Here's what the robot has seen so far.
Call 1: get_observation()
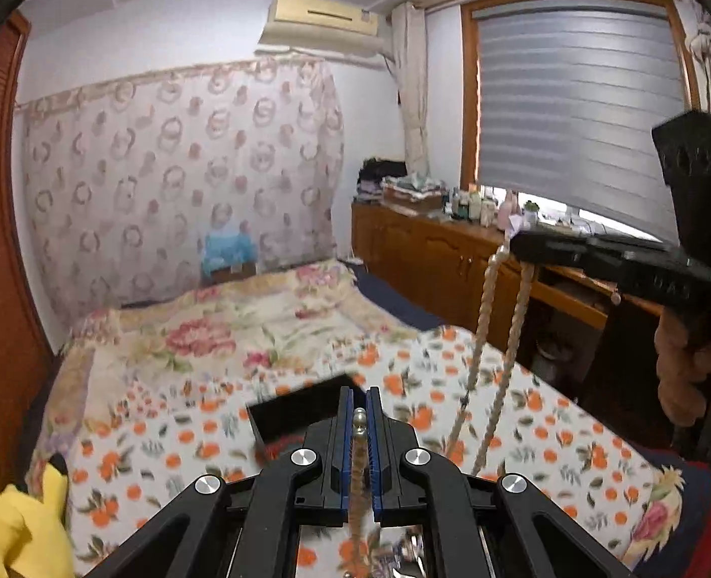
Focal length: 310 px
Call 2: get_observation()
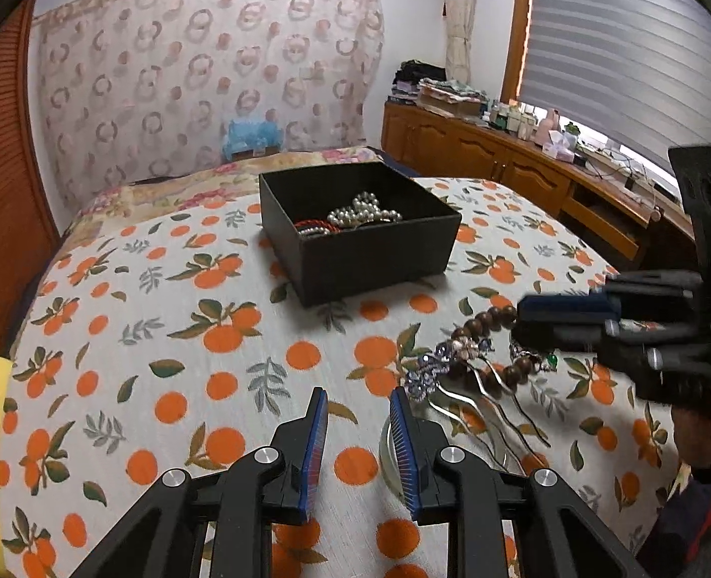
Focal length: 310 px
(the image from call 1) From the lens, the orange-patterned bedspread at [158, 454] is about 0.28 meters away.
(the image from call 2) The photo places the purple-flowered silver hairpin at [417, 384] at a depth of 0.16 meters.
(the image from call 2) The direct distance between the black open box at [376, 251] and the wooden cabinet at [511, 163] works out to 1.45 meters.
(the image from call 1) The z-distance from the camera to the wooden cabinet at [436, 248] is 1.73 meters.
